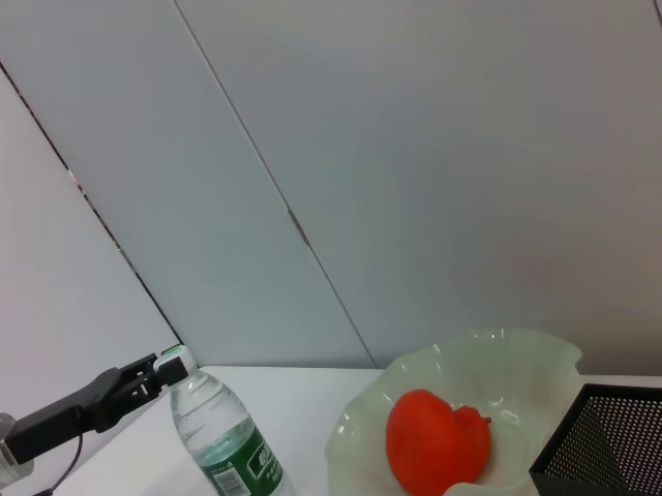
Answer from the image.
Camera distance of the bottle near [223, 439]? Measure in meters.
0.534 m.

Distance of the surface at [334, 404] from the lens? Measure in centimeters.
69.8 cm.

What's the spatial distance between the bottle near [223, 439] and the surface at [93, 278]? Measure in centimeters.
49.5 cm.

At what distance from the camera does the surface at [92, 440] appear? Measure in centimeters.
91.2 cm.

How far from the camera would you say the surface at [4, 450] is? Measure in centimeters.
50.1 cm.

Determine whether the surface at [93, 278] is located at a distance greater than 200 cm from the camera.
No.

